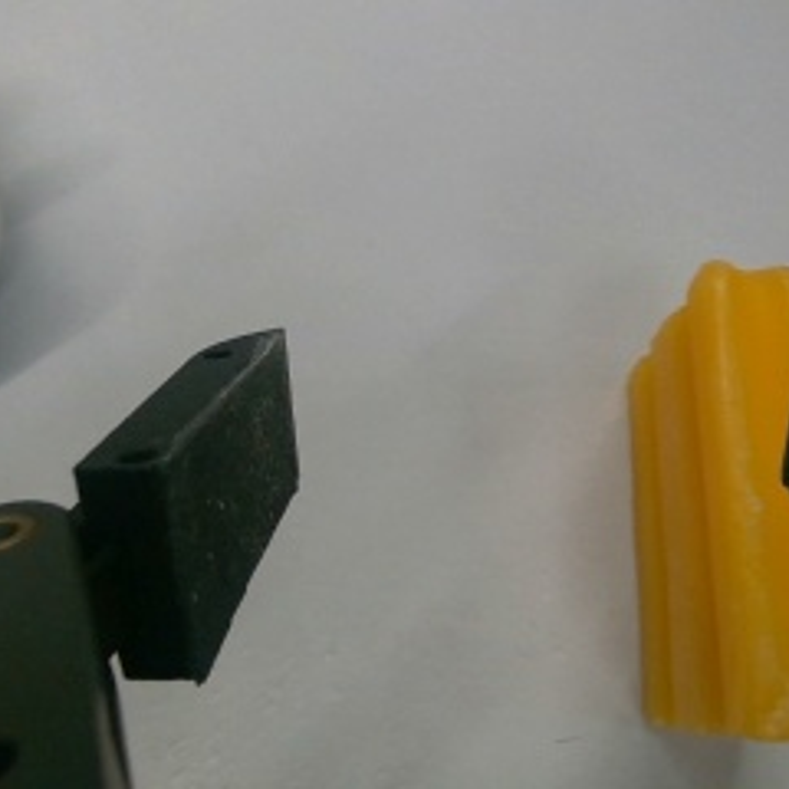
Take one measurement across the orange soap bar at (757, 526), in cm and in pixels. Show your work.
Physical size ≈ 10.4 cm
Edges: (744, 272), (768, 738)
Size in the image = √((768 - 744)² + (738 - 272)²) = 467 px
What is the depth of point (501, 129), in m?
0.273
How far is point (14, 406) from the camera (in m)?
0.213
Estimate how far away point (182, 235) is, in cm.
24.2
